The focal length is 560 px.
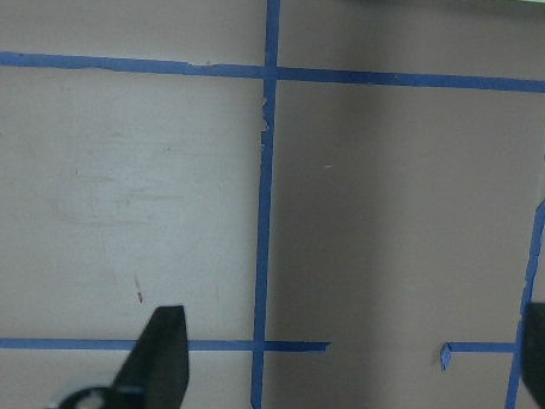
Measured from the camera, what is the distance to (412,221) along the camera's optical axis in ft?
1.540

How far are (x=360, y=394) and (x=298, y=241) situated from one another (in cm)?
16.1

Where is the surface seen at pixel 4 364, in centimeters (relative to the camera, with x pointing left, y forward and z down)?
(23.0, 50.3, 13.7)

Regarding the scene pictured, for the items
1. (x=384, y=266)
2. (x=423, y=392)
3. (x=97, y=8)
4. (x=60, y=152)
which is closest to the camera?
(x=97, y=8)

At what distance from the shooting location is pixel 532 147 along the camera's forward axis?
452mm

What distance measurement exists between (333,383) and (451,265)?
15.2cm

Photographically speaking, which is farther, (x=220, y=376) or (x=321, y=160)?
(x=220, y=376)

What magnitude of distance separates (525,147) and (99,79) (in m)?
0.347

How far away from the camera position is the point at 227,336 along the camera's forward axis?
19.60 inches

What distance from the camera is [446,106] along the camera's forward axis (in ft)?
1.449

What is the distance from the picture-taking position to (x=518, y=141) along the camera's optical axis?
17.73 inches

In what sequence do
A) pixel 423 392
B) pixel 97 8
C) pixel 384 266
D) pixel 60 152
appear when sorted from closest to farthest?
1. pixel 97 8
2. pixel 60 152
3. pixel 384 266
4. pixel 423 392

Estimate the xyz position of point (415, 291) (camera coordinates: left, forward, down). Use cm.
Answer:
(-12.6, 48.8, 7.7)

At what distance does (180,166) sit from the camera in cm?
45.3

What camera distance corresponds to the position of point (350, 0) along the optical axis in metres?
0.418

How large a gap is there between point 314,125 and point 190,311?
0.630 ft

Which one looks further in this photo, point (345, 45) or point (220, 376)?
point (220, 376)

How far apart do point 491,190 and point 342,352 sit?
0.638 feet

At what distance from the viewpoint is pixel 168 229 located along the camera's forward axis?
0.468m

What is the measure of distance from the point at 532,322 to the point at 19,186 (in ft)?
1.377

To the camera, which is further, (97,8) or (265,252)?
(265,252)

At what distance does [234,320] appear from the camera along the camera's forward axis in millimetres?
494

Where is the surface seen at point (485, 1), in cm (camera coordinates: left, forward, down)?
(-16.6, 41.8, -15.8)
